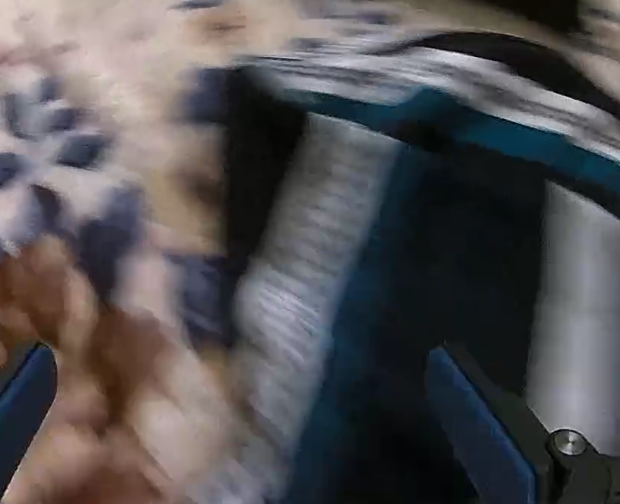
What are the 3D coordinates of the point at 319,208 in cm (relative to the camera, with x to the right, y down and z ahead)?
(0.4, -1.6, 17.7)

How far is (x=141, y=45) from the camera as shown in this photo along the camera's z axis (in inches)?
7.90

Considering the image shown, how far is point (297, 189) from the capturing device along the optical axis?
0.587 feet

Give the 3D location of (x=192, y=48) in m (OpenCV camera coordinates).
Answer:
(-0.054, -0.097, 0.203)

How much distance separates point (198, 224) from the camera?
180mm

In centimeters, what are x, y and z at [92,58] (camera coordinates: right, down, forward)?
(-10.4, -9.4, 19.6)

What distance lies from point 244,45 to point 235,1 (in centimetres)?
3.1

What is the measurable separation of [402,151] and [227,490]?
0.470 ft

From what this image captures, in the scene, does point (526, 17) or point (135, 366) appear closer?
point (135, 366)

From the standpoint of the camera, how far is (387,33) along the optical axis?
213mm

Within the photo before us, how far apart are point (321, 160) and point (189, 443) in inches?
4.64

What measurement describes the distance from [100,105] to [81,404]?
130mm

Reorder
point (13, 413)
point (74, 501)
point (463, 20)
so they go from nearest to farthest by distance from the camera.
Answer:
point (13, 413) → point (74, 501) → point (463, 20)

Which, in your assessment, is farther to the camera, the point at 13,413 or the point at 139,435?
the point at 139,435

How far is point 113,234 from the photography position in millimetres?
174

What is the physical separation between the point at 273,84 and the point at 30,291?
13.3cm

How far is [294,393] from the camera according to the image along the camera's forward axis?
0.163 m

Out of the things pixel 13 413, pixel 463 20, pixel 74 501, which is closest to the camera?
pixel 13 413

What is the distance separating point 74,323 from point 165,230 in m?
0.052

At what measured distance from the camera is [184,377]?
164mm

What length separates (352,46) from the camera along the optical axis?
7.94 inches

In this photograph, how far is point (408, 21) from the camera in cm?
22.2

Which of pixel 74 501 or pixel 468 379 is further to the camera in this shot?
pixel 74 501
